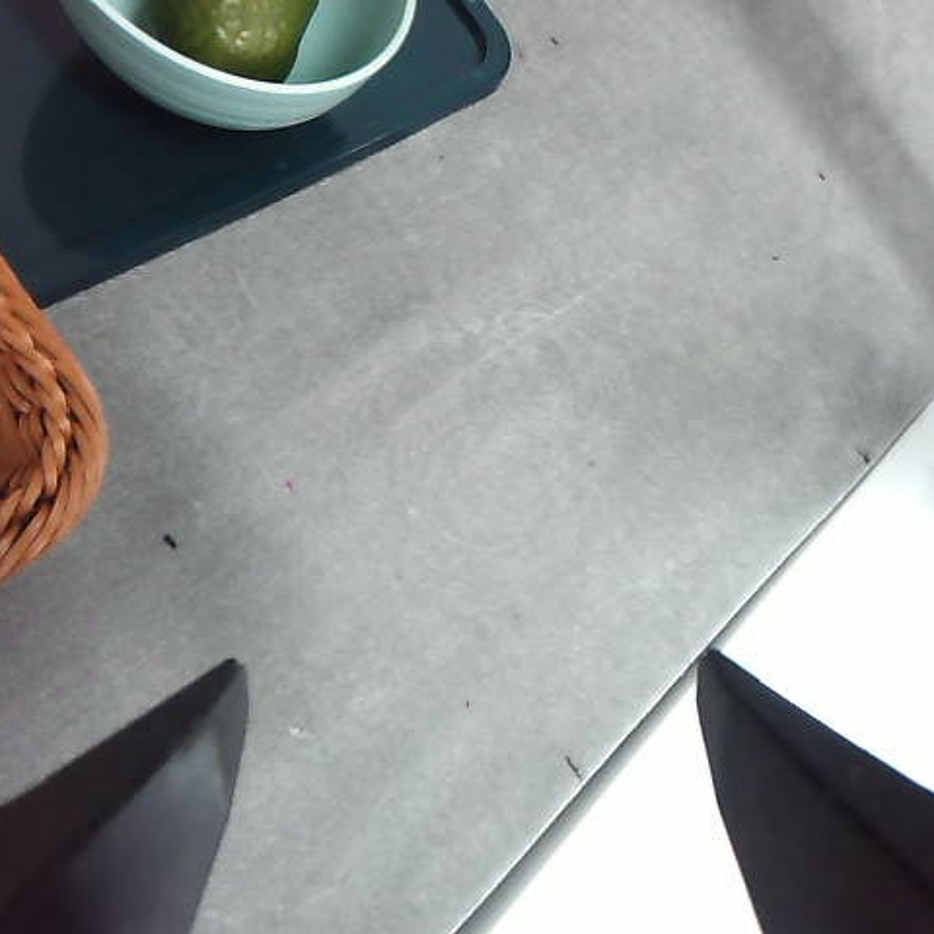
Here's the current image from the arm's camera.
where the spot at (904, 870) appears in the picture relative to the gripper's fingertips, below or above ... Below.
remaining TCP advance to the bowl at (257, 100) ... 8 inches.
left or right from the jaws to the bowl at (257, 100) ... Left.
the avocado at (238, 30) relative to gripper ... 3 inches to the left, 4 inches up, 9 inches forward.
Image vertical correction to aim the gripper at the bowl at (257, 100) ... Up.
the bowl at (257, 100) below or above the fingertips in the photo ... Above.
